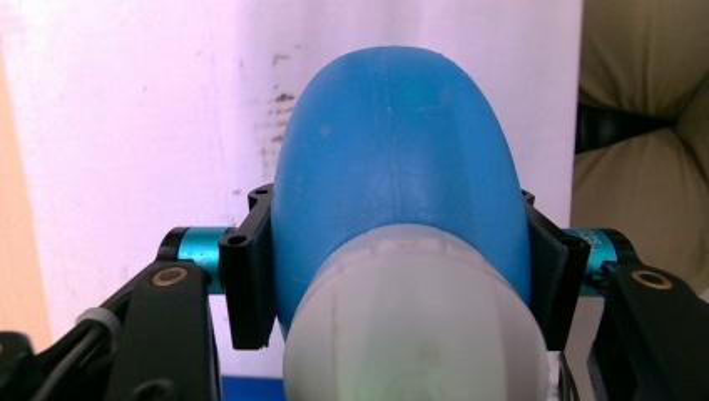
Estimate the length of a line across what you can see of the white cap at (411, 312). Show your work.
Actual span ≈ 3.9 cm
Edge pixels: (298, 312), (529, 312)
Apparent span = 529 - 298 = 231 px
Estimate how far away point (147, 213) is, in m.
0.342
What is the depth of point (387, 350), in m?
0.054
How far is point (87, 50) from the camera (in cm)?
32.5
